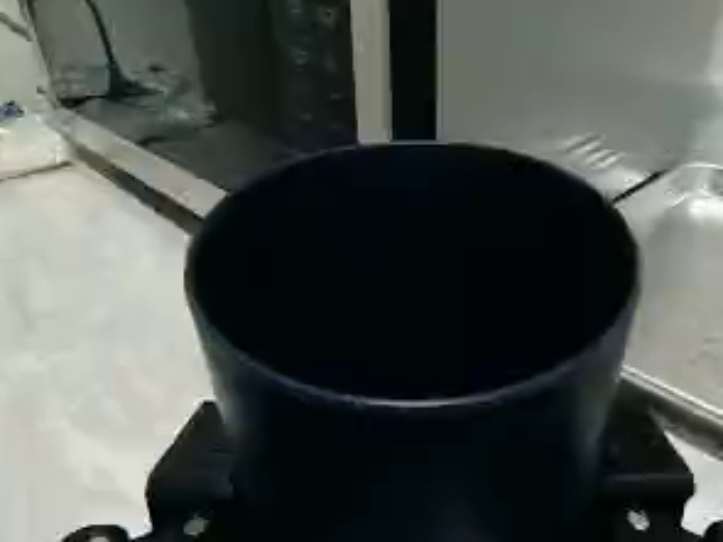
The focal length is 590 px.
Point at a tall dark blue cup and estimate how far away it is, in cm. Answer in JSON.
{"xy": [415, 307], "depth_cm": 14.5}
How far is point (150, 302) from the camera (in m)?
0.41
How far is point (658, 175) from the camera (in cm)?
51.3
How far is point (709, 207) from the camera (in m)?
0.52
